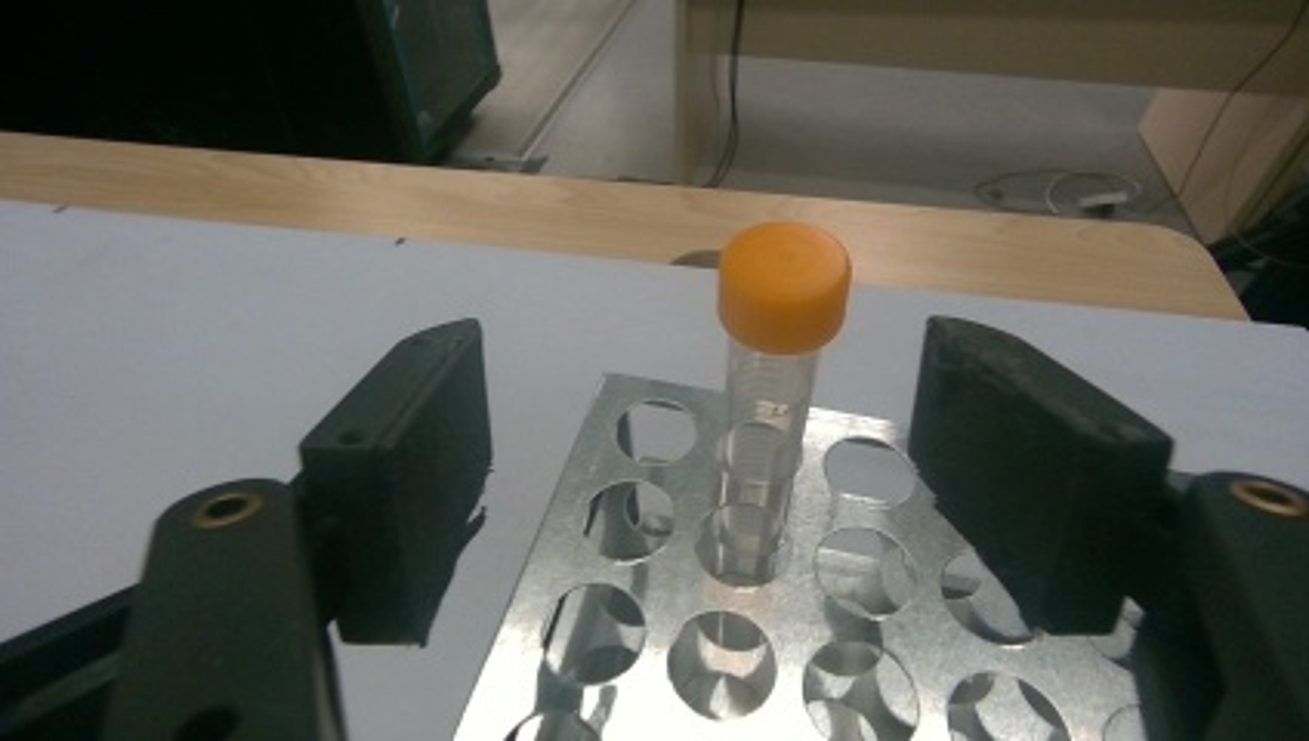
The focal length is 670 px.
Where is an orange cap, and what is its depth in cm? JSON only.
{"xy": [782, 267], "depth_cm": 10.4}
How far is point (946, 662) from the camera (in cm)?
11.4
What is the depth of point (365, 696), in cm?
18.3
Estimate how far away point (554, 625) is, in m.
0.12
